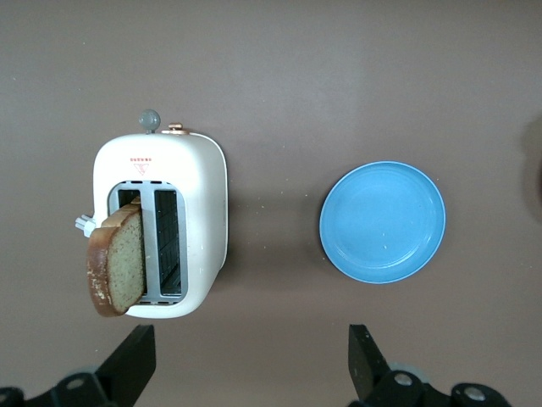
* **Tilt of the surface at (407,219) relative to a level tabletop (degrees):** 3
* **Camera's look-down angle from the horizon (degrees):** 79
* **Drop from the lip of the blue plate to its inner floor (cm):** 1.6
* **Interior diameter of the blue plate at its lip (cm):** 18.7
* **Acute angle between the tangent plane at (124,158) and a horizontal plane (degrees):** 5
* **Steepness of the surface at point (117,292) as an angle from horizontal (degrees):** 90
